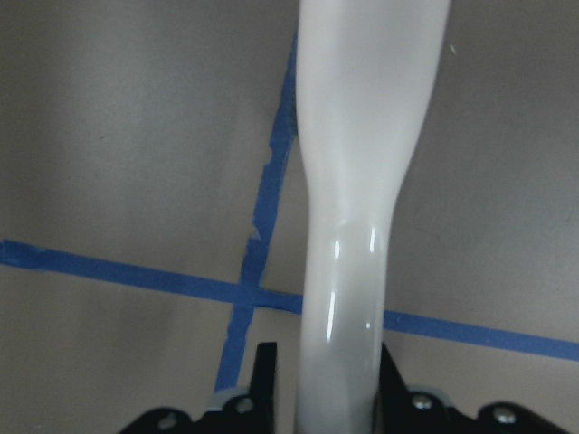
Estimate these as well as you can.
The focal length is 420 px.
- What translation, sideways and vertical only, points the jaws at the brush handle at pixel (368, 53) in inches?
- That's 0.4 inches to the right and 4.2 inches up.
